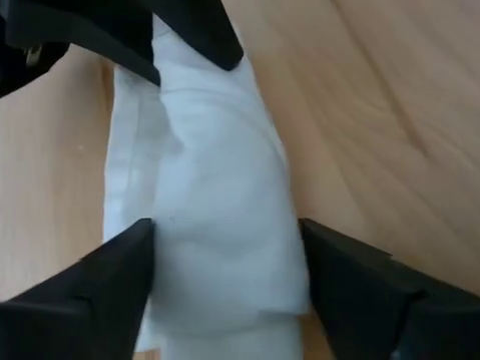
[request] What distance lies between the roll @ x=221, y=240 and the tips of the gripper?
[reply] approximately 10 mm
